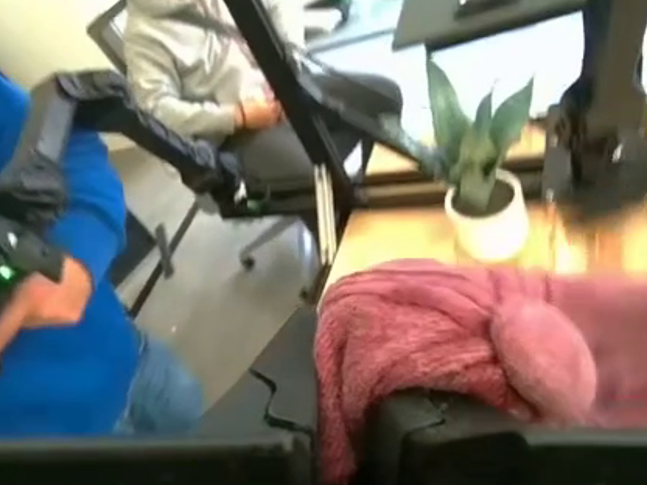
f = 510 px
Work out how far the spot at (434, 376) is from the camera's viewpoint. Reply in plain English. Maybe 7.5 cm.
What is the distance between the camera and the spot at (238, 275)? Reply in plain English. That's 239.2 cm.
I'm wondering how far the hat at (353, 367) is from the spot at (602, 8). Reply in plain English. Close to 53.1 cm.
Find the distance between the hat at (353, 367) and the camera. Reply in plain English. 8.1 cm.
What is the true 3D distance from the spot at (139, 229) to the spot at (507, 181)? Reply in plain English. About 248.5 cm.
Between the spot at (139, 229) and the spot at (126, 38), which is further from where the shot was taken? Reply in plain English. The spot at (139, 229) is the farther one.
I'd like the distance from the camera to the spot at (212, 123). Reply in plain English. Around 160.3 cm.
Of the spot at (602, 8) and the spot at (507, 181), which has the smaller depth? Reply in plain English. The closer one is the spot at (602, 8).
